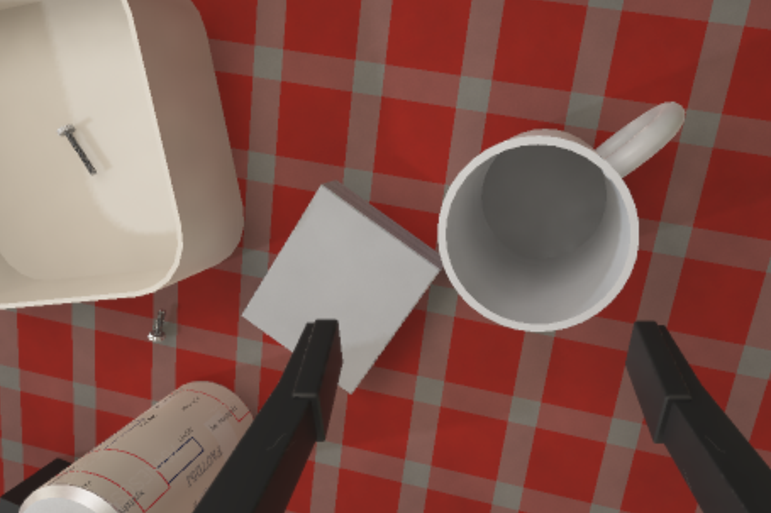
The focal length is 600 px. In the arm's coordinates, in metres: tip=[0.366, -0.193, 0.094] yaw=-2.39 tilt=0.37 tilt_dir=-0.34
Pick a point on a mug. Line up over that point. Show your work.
Mug: pixel (548, 222)
Spot straight below the gripper: (522, 225)
Error right in the picture ≈ 0.014 m
Error up in the picture ≈ 0.002 m
Picture right, in the arm's axes = (cos(yaw), sin(yaw)) = (cos(-2.39), sin(-2.39)) = (-0.731, -0.683)
Picture up, in the arm's axes = (-sin(yaw), cos(yaw)) = (0.683, -0.731)
Move = error right × picture right + error up × picture up = 0.014 × (-0.731, -0.683) + 0.002 × (0.683, -0.731) = (-0.009, -0.011) m
New position = tip + move = (0.366, -0.193) + (-0.009, -0.011) = (0.357, -0.204) m
Distance to move = √((-0.009)² + (-0.011)²) = 0.014 m
Lined up before the move (within 0.02 m)? 0.014 < 0.02, so yes
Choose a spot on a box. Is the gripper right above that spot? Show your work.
Box: pixel (344, 278)
Spot straight below the gripper: (522, 225)
Error right in the picture ≈ -0.096 m
Error up in the picture ≈ -0.031 m
Picture right, in the arm's axes = (cos(yaw), sin(yaw)) = (cos(-2.39), sin(-2.39)) = (-0.731, -0.683)
Picture up, in the arm's axes = (-sin(yaw), cos(yaw)) = (0.683, -0.731)
Move = error right × picture right + error up × picture up = -0.096 × (-0.731, -0.683) + (-0.031) × (0.683, -0.731) = (0.049, 0.088) m
New position = tip + move = (0.366, -0.193) + (0.049, 0.088) = (0.415, -0.105) m
Distance to move = √(0.049² + 0.088²) = 0.101 m
Lined up (within 0.02 m)? 0.101 ≥ 0.02, so no
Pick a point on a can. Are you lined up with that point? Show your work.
Can: pixel (129, 495)
Spot straight below the gripper: (522, 225)
Error right in the picture ≈ -0.177 m
Error up in the picture ≈ -0.121 m
Picture right, in the arm's axes = (cos(yaw), sin(yaw)) = (cos(-2.39), sin(-2.39)) = (-0.731, -0.683)
Picture up, in the arm's axes = (-sin(yaw), cos(yaw)) = (0.683, -0.731)
Move = error right × picture right + error up × picture up = -0.177 × (-0.731, -0.683) + (-0.121) × (0.683, -0.731) = (0.047, 0.209) m
New position = tip + move = (0.366, -0.193) + (0.047, 0.209) = (0.413, 0.016) m
Distance to move = √(0.047² + 0.209²) = 0.214 m
Lined up (within 0.02 m)? 0.214 ≥ 0.02, so no
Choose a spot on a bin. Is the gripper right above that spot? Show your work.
Bin: pixel (29, 180)
Spot straight below the gripper: (522, 225)
Error right in the picture ≈ -0.310 m
Error up in the picture ≈ 0.016 m
Picture right, in the arm's axes = (cos(yaw), sin(yaw)) = (cos(-2.39), sin(-2.39)) = (-0.731, -0.683)
Picture up, in the arm's axes = (-sin(yaw), cos(yaw)) = (0.683, -0.731)
Move = error right × picture right + error up × picture up = -0.310 × (-0.731, -0.683) + 0.016 × (0.683, -0.731) = (0.238, 0.200) m
New position = tip + move = (0.366, -0.193) + (0.238, 0.200) = (0.604, 0.007) m
Distance to move = √(0.238² + 0.200²) = 0.311 m
Lined up (within 0.02 m)? 0.311 ≥ 0.02, so no
